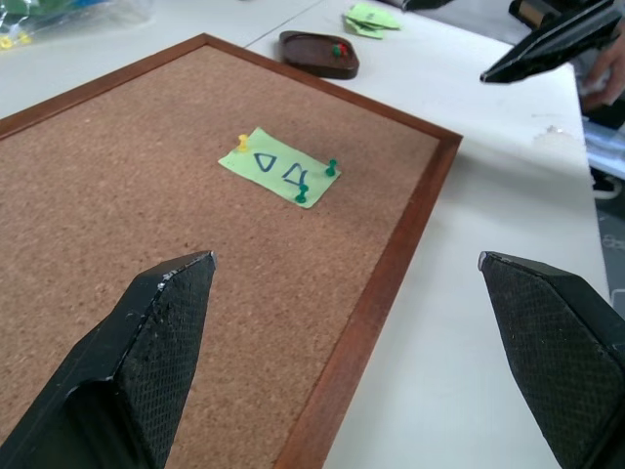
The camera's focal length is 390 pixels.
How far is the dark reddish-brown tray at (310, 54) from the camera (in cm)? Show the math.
Real size: about 9.2 cm
Opposite edges: (278, 50), (358, 60)
Apparent size = sqrt((358 - 278)^2 + (60 - 50)^2) = 81 px
Distance = focal length * real size / apparent size = 390 * 9.2 / 81 = 44.3 cm
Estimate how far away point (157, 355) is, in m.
0.07
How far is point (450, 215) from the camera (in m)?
0.30
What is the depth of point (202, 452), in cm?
16.2
